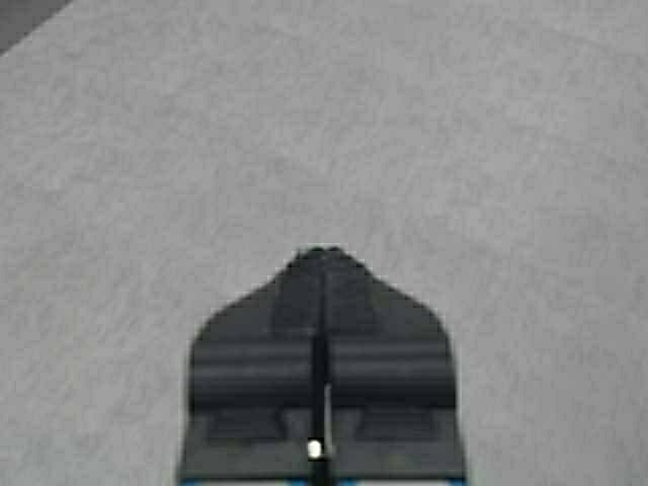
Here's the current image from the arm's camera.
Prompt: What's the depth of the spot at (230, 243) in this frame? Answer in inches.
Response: 55.4 in

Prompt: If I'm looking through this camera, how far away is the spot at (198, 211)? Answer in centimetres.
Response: 145.3 cm

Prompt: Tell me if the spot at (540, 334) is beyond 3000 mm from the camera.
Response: no

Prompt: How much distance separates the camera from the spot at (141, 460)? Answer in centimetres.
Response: 116.3 cm

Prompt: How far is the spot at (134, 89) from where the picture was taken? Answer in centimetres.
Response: 165.9 cm

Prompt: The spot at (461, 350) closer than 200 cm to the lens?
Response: yes

